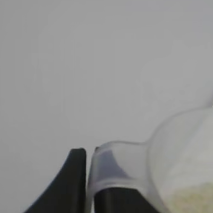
The distance from the camera to pixel (49, 157) minus the distance to pixel (66, 202) comes out to 0.366 m.
Seen from the camera, pixel (19, 146) lies at a depth of 0.440 m.
Along the camera's viewing axis, pixel (71, 59) is 0.455 m out.
